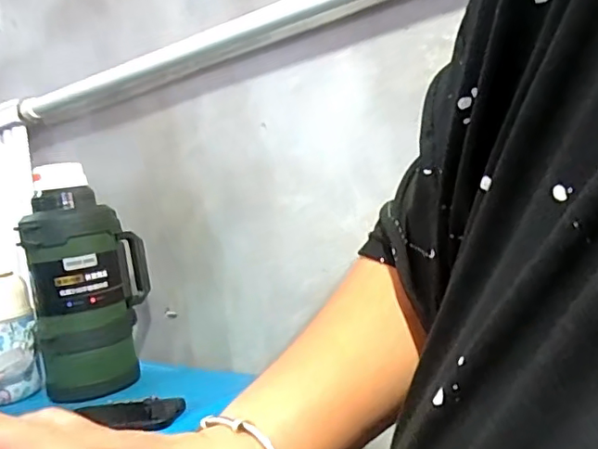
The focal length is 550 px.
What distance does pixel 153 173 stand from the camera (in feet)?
3.394

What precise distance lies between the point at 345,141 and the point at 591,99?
62.3 centimetres

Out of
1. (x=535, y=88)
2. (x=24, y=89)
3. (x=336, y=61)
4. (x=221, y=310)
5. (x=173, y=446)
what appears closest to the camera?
(x=535, y=88)

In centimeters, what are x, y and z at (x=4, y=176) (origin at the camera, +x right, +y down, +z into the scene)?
(-76.9, -12.5, 142.7)

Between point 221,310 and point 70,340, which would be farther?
point 221,310

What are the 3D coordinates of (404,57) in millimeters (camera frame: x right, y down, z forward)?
(139, -219, 732)

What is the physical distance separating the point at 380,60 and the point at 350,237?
0.247 metres

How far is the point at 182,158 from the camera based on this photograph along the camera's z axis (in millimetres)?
997

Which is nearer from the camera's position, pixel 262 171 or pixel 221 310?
pixel 262 171

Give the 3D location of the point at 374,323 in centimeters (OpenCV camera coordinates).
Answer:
(4.4, 5.8, 32.5)

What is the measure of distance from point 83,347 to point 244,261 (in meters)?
0.283

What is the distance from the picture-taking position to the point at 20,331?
88.6cm

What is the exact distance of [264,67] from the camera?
87.6 centimetres

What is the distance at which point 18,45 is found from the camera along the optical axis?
1.469 meters

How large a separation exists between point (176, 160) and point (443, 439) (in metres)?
0.905

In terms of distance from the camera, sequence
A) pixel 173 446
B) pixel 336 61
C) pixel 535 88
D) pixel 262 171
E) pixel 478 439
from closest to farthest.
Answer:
pixel 478 439 < pixel 535 88 < pixel 173 446 < pixel 336 61 < pixel 262 171

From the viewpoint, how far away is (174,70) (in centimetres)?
99.1

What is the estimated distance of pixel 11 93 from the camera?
5.273 feet

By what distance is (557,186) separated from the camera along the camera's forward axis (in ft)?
0.542

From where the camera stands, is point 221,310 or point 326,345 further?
point 221,310

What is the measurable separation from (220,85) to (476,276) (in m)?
0.817

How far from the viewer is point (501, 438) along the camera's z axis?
5.63 inches

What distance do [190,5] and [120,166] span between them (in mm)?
331
